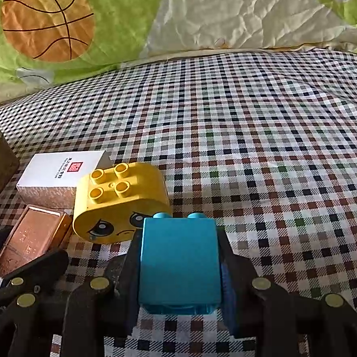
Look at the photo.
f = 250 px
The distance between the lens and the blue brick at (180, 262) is 3.6 inches.
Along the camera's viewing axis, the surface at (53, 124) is 11.2 inches out.
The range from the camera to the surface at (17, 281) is 3.7 inches.
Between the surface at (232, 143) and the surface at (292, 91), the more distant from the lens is the surface at (292, 91).
